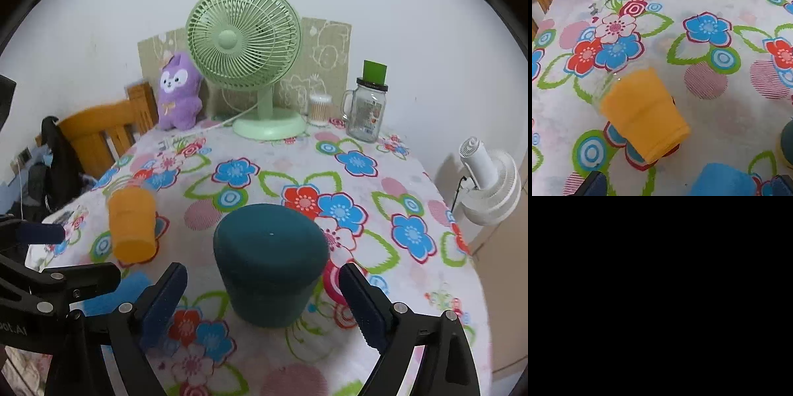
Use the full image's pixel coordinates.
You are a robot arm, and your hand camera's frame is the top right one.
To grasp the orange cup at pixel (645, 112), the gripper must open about 5.9 centimetres.
